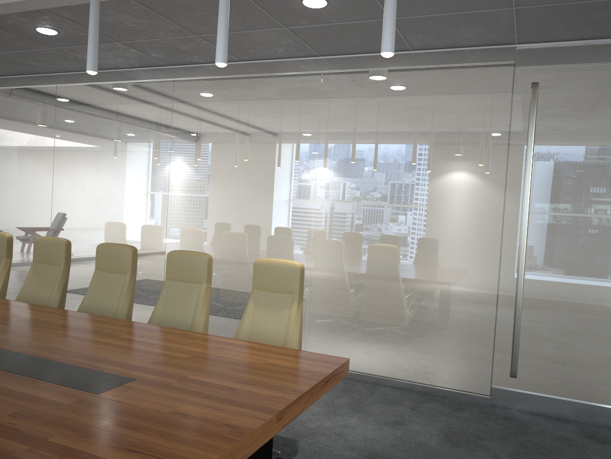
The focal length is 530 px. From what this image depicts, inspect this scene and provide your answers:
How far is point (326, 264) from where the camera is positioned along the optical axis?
5866mm

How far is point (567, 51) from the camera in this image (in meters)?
4.92

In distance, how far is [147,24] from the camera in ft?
16.8

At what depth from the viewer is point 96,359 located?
3003 mm

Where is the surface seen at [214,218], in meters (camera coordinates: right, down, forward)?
(-1.11, -0.13, 6.43)

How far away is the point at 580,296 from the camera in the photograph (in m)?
4.92

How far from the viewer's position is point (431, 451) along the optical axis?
13.5 ft

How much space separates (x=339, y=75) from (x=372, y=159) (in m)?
1.01

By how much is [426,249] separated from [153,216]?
349 cm

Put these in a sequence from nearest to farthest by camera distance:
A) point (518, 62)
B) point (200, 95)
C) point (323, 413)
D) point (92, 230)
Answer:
1. point (323, 413)
2. point (518, 62)
3. point (200, 95)
4. point (92, 230)

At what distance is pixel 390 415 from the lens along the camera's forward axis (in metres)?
4.81

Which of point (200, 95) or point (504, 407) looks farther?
point (200, 95)

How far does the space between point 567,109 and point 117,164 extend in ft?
17.6

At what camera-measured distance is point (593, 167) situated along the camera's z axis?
486 centimetres

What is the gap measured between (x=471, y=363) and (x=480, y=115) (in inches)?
96.5

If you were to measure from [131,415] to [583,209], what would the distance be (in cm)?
435

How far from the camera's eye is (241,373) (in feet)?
9.52

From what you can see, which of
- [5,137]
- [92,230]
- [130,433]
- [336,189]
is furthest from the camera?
[5,137]

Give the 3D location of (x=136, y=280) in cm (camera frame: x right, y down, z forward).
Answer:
(-220, 67, 690)

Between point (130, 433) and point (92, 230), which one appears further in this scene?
point (92, 230)

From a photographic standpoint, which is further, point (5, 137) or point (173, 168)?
point (5, 137)

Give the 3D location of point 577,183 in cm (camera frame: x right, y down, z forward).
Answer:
(253, -43, 492)

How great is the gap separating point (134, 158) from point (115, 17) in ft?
7.37
